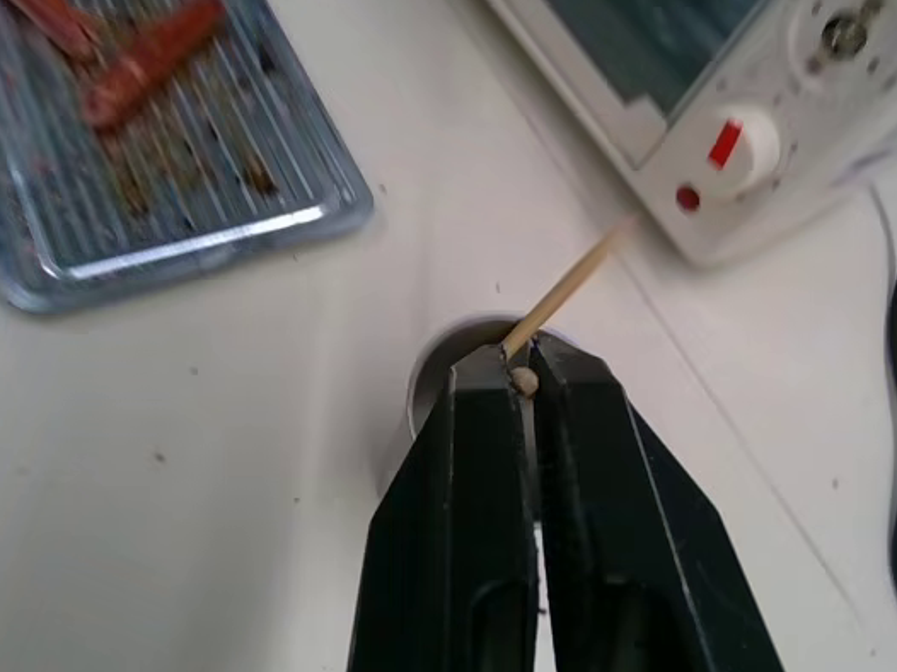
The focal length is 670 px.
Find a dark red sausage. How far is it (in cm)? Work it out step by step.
Location: (174, 38)
Edge pixels: (134, 41), (168, 75)
Size in the image = √((168 − 134)² + (75 − 41)²) = 48 px
Actual size ≈ 2.1 cm
Distance from the camera = focal length × actual size / size in the image = 670 × 2.1 / 48 = 29.3 cm
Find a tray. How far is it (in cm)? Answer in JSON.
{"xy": [234, 169], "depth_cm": 29.9}
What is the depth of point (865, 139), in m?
0.251
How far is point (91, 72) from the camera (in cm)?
29.2
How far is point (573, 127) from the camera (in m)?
0.387
